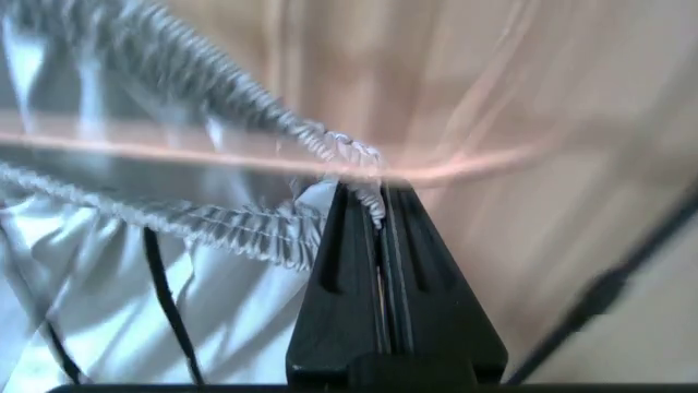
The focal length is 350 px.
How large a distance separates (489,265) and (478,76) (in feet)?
1.415

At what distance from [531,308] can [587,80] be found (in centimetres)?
54.4

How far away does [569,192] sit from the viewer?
2.034ft

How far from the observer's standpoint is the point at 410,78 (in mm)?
604

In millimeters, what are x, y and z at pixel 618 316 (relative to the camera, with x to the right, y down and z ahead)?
(591, 261, 757)

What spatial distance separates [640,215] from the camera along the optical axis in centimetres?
60.3

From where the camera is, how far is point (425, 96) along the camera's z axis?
2.016 feet

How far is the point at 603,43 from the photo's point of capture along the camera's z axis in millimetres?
472

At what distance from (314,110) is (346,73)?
0.355 ft

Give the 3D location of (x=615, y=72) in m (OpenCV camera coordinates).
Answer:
(0.375, -0.172, 0.486)

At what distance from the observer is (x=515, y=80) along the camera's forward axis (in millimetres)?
543

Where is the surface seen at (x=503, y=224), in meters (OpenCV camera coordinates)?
(0.317, 0.057, 0.714)

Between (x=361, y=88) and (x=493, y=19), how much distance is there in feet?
0.778

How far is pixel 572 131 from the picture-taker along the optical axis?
1.823ft

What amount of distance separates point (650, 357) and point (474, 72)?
0.793 meters

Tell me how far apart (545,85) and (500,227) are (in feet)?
0.984

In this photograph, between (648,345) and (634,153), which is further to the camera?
(648,345)

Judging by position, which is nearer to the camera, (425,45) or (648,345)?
(425,45)

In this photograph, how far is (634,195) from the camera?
58.6 centimetres

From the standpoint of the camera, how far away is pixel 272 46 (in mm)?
648
